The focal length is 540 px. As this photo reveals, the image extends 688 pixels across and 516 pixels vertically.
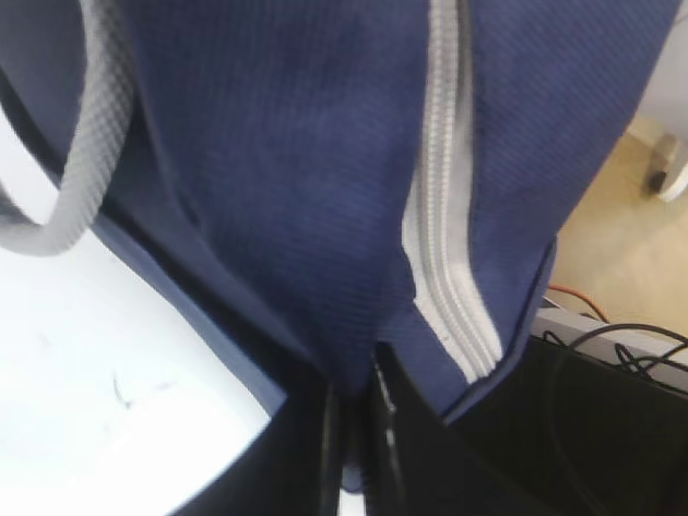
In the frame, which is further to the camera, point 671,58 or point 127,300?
point 671,58

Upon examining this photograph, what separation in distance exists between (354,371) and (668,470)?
1.958 ft

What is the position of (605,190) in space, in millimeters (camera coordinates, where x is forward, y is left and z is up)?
(1260, -610, 159)

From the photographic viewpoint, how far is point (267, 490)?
6.7cm

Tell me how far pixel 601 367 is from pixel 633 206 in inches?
28.29

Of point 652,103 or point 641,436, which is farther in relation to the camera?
point 652,103

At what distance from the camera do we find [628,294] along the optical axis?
123.5 cm

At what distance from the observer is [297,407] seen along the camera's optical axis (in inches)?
3.52

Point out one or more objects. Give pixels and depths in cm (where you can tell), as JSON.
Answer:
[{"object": "floor", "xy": [608, 259], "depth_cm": 123.6}, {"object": "pinched cloth", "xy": [322, 215]}]

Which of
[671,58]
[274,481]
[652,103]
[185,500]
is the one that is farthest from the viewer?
[652,103]

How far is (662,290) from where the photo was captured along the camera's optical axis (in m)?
1.256

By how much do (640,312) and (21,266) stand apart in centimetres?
127.5

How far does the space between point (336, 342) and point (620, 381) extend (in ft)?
2.223

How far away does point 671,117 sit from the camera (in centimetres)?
120.5

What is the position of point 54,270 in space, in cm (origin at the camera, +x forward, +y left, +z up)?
(28.7, 15.3, -0.6)

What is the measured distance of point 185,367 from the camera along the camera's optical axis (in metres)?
0.294

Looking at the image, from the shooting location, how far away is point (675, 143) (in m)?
1.284

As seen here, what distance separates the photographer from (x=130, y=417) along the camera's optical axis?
0.285 m
